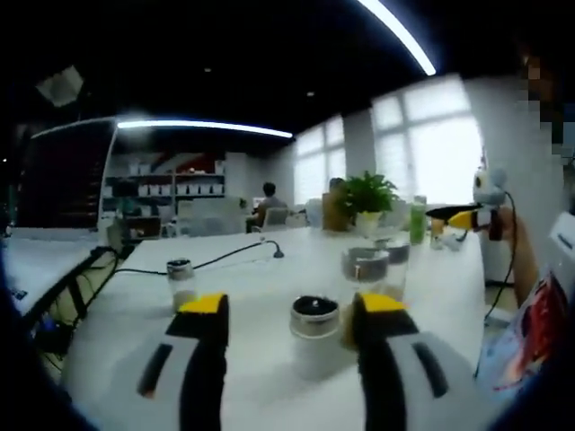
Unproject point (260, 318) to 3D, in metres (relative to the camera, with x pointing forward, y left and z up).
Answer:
(0.265, 0.053, -0.170)

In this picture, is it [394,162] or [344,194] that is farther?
[394,162]

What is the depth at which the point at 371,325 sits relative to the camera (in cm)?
7.5

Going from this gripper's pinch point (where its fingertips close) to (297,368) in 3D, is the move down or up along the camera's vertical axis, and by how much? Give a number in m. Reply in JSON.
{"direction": "down", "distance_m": 0.123}

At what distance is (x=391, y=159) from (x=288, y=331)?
2.887 metres

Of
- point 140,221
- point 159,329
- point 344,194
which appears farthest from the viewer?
point 140,221

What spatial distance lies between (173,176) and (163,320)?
509.3cm

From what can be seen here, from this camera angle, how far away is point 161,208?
2.892 metres

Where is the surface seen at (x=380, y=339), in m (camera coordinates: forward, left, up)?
(0.062, -0.038, -0.056)

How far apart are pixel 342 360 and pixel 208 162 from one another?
550.3 cm

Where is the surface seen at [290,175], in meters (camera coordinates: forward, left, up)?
(4.857, 0.063, 0.984)

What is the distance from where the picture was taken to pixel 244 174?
534.6 centimetres

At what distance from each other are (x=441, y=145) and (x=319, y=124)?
2.688 m

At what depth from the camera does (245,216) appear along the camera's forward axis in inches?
122.47

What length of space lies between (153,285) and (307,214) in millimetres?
1214

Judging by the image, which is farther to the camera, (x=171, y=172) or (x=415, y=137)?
(x=171, y=172)

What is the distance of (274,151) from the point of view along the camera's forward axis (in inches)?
217.36

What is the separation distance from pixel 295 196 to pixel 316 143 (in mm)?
1435

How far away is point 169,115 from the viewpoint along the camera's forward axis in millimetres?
2880

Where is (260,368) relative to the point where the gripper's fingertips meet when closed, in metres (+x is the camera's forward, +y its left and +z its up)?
(0.030, 0.034, -0.124)

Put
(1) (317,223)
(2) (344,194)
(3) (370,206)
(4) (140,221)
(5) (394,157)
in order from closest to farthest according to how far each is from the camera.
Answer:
(3) (370,206), (2) (344,194), (1) (317,223), (5) (394,157), (4) (140,221)

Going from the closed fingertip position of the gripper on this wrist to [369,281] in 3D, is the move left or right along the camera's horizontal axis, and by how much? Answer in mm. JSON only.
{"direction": "right", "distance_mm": 83}

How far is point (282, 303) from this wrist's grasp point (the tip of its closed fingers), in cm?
22.4

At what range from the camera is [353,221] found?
1.149m

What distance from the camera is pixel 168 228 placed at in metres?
2.275

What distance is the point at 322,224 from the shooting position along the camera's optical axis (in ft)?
4.380

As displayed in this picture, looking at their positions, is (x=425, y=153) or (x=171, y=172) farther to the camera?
(x=171, y=172)
